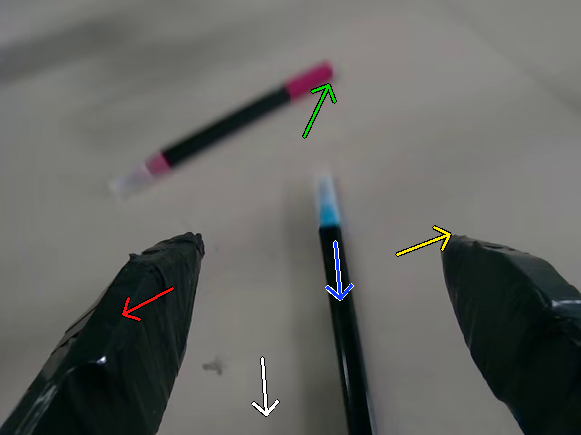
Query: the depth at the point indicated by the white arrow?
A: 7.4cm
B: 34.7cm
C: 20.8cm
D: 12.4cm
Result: D: 12.4cm
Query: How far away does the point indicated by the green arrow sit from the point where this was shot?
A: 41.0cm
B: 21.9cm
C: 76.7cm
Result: B: 21.9cm
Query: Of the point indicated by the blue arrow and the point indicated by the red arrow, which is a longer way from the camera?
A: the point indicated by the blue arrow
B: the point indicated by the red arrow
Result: A: the point indicated by the blue arrow
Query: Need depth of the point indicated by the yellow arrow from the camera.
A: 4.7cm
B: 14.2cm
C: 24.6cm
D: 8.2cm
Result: B: 14.2cm
